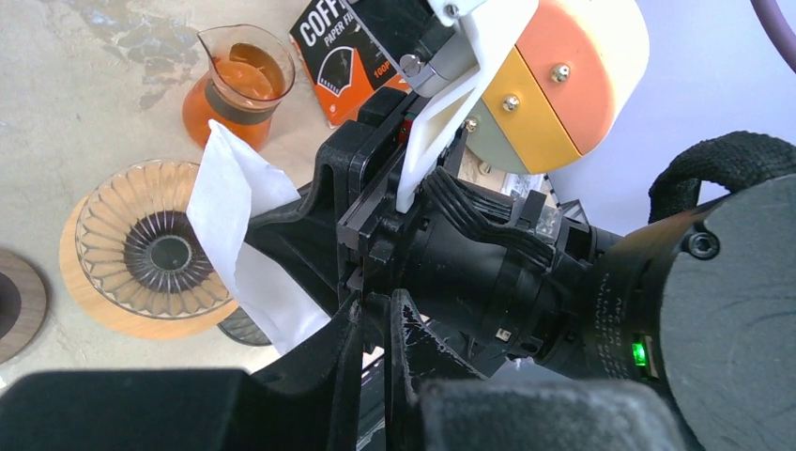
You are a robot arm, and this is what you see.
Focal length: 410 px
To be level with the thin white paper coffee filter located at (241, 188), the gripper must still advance 5.1 centimetres.
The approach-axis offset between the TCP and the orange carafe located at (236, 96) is 23.3 centimetres.
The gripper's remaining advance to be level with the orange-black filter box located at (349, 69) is 37.2 centimetres.
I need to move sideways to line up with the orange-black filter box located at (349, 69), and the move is 5.5 centimetres to the left.
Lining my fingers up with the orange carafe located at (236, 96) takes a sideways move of 13.5 centimetres to the left.
